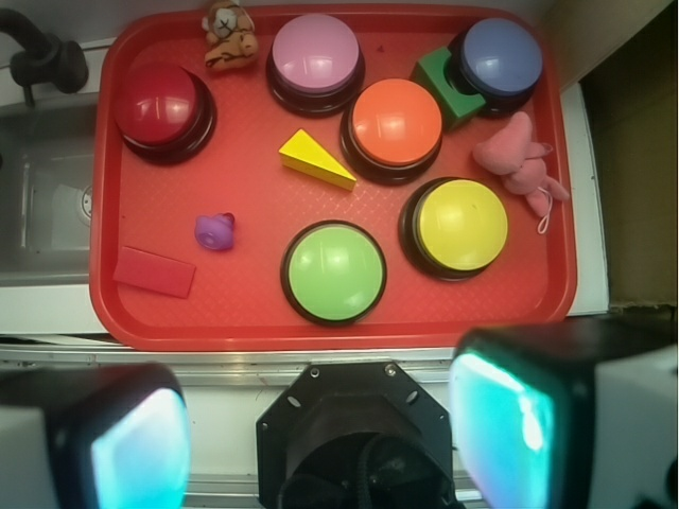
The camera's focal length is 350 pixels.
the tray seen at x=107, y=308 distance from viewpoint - 28 cm.
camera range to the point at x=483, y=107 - 29 cm.
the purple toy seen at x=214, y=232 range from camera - 27 cm.
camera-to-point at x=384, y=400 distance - 26 cm.
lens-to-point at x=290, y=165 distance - 29 cm.
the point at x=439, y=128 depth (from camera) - 27 cm.
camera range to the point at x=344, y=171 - 27 cm.
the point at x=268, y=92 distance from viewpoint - 30 cm.
